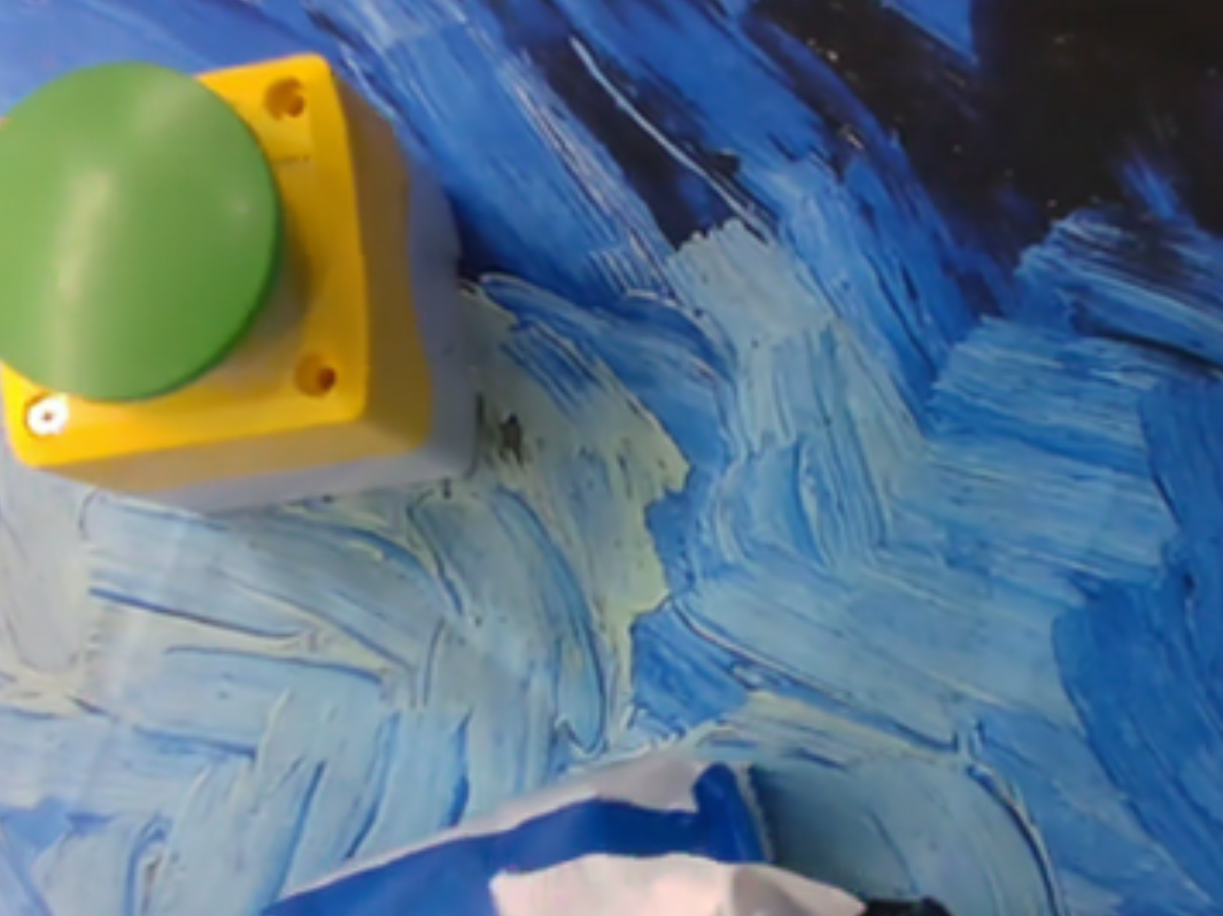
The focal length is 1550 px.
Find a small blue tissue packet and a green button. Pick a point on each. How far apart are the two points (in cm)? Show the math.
Small blue tissue packet: pixel (587, 897), depth ≈ 24.7 cm
Green button: pixel (118, 218), depth ≈ 26.3 cm
Offset in the image plane ≈ 13.7 cm
Depth offset = 26.3 − 24.7 = 1.6 cm
Distance = √(offset in the image plane² + depth offset²) = √(13.7² + 1.6²) = 13.8 cm
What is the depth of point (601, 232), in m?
0.344
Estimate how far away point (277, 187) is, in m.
0.264
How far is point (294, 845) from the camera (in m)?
0.338
